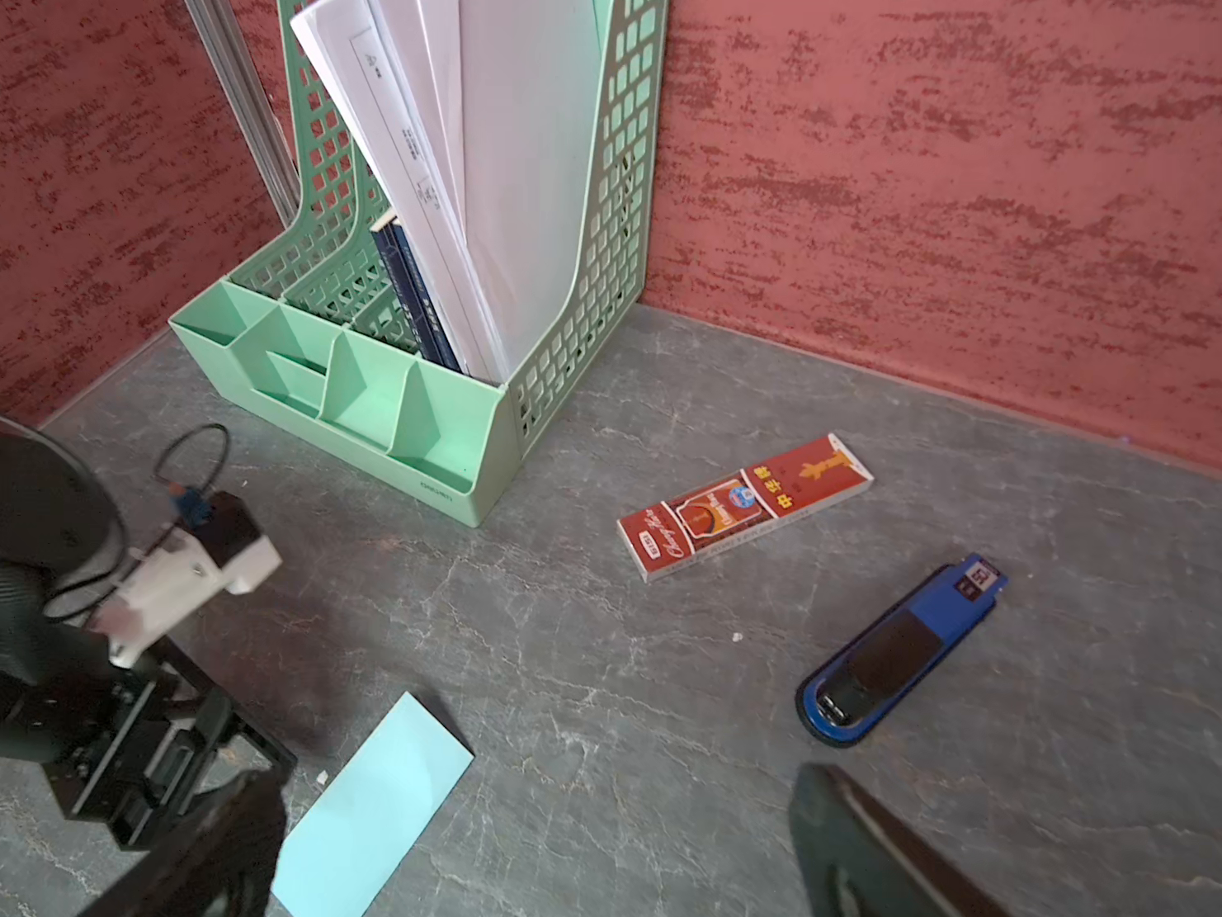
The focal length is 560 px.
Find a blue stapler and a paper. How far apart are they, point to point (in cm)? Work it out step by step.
Blue stapler: pixel (903, 653), depth ~ 31.1 cm
Paper: pixel (374, 822), depth ~ 33.6 cm
Gap in the image plane ~ 32.1 cm
Depth gap = 33.6 - 31.1 = 2.5 cm
Distance = sqrt(gap in the image plane**2 + depth gap**2) = sqrt(32.1**2 + 2.5**2) = 32.2 cm
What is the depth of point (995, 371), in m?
0.478
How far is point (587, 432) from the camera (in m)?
0.496
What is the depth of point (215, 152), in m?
0.706
